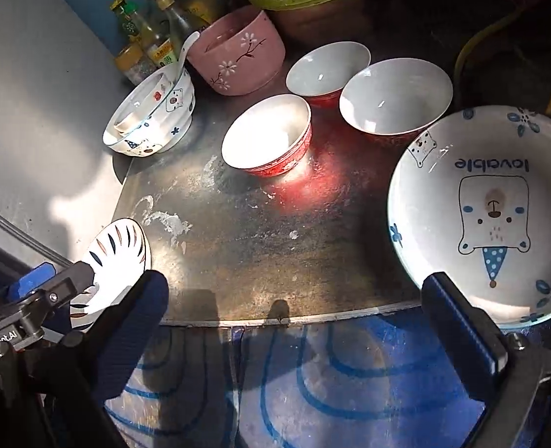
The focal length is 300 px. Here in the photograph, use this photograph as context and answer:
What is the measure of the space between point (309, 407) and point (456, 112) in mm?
289

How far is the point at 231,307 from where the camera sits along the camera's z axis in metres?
0.29

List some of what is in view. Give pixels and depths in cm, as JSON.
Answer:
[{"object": "bear plate", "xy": [498, 214], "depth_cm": 19.1}]

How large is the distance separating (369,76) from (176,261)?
310 mm

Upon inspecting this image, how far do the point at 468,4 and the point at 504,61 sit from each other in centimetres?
8.2

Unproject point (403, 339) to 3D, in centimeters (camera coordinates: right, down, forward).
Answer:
(9.7, 9.2, 20.8)

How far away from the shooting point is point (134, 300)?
92 millimetres

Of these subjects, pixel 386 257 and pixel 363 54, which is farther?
pixel 363 54

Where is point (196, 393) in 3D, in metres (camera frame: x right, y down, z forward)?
(-0.081, 0.174, 0.267)

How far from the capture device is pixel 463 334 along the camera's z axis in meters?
0.07

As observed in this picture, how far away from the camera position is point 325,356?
0.759ft

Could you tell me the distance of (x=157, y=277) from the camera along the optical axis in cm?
10.7

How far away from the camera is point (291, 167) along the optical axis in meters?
0.31

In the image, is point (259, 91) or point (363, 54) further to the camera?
point (259, 91)

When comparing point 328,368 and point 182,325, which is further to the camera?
point 182,325

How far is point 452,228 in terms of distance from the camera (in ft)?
0.69

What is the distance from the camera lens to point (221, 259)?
0.33 meters

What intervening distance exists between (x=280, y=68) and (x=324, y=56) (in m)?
0.13
